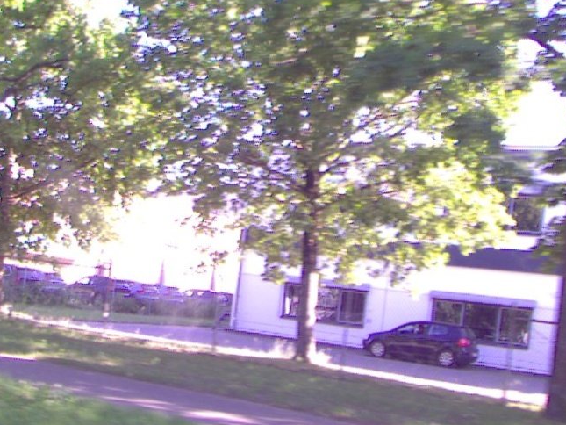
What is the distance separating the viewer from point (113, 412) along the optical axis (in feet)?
27.3

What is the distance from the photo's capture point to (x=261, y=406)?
10.7 meters

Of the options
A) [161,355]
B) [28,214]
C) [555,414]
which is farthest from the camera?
[28,214]

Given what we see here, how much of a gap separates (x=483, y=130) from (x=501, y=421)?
5448 millimetres

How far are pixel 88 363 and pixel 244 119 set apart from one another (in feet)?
17.6

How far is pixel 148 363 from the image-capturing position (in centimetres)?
1387

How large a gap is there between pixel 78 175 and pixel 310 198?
7568mm

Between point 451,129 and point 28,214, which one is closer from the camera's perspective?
point 451,129

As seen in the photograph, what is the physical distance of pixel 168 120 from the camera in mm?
19586

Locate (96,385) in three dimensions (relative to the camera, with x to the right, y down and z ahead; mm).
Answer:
(-2435, 2157, 11076)

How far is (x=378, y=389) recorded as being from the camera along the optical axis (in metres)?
14.3

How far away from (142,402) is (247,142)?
1001cm

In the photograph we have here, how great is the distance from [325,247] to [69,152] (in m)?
8.01

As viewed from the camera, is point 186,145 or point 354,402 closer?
point 354,402

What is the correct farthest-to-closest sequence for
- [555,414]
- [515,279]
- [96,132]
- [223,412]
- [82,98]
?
[515,279] → [96,132] → [82,98] → [555,414] → [223,412]

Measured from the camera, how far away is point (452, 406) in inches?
498

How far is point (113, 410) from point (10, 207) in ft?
52.8

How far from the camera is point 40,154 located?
78.6 feet

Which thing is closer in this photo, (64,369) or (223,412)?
(223,412)

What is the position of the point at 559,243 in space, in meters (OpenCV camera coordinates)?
(4.52, 0.50, 14.21)

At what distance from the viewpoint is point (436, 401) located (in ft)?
41.8

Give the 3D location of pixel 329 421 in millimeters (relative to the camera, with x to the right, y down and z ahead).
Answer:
(557, 2396, 10148)

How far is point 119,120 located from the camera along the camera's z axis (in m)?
22.6
